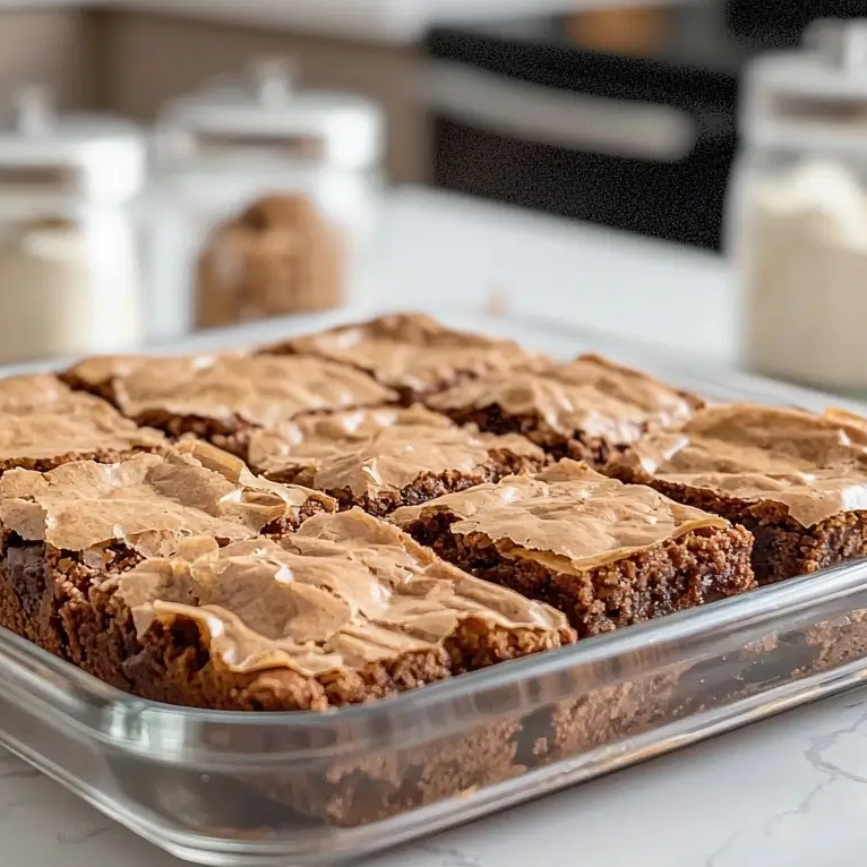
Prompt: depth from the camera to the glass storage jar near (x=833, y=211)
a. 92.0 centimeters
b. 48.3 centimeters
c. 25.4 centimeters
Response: a

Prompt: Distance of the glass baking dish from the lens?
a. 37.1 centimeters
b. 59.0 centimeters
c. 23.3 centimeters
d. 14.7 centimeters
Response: b

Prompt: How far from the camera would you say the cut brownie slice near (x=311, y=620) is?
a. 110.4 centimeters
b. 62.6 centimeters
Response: b

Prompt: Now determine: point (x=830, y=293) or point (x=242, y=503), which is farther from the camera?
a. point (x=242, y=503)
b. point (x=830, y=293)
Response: b

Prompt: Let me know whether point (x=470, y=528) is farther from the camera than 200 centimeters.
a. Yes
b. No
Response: b

